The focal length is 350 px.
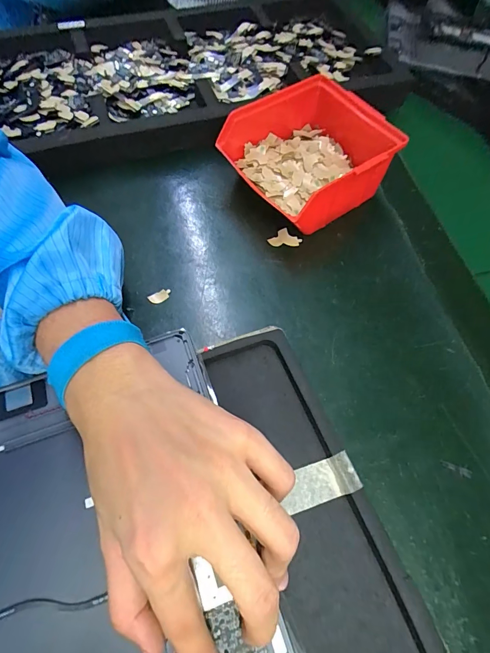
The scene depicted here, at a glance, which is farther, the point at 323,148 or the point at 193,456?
the point at 323,148

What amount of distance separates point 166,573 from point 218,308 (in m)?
0.20

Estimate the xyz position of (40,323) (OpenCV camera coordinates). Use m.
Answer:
(-0.124, -0.002, 0.209)

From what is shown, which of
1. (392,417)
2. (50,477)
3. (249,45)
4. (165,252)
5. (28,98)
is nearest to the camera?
(50,477)

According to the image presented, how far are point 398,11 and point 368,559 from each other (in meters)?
0.62

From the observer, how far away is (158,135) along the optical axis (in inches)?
14.11

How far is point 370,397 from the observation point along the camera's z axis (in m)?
0.28

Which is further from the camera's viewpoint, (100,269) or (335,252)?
(335,252)

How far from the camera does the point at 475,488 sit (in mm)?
248

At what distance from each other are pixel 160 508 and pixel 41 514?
0.11 meters

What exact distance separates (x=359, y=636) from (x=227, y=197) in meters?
0.35

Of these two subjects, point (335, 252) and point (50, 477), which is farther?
point (335, 252)

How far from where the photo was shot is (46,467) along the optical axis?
0.730 feet

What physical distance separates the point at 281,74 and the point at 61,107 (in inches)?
10.05

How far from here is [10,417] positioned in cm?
23.0

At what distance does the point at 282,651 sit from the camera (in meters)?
0.18

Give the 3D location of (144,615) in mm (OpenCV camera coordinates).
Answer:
(-51, 148, 177)

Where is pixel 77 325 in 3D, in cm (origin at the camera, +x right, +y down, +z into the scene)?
(-10.0, 0.0, 20.7)

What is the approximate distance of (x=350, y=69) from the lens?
43.3cm

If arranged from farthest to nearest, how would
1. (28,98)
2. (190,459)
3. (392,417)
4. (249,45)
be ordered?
(249,45) > (28,98) > (392,417) > (190,459)

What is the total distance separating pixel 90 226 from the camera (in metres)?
0.24

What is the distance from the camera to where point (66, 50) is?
16.07 inches

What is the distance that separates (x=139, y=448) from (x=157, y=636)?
0.10m
